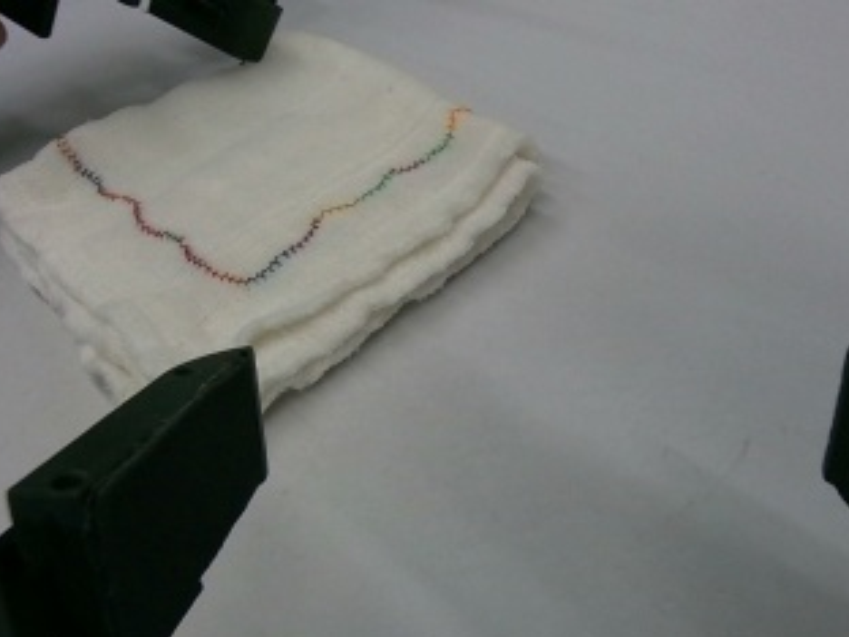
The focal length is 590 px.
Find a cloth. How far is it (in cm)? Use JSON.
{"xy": [268, 232], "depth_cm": 17.4}
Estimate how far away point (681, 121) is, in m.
0.20
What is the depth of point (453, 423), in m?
0.15
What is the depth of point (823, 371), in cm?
13.8
